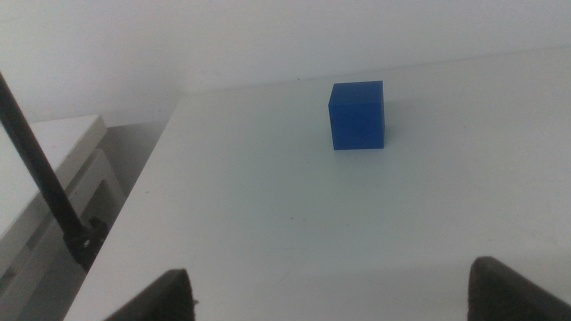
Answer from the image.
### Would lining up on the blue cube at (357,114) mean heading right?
yes

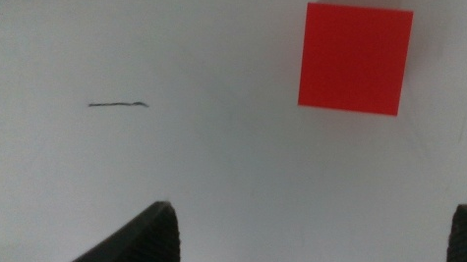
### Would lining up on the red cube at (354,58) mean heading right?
yes

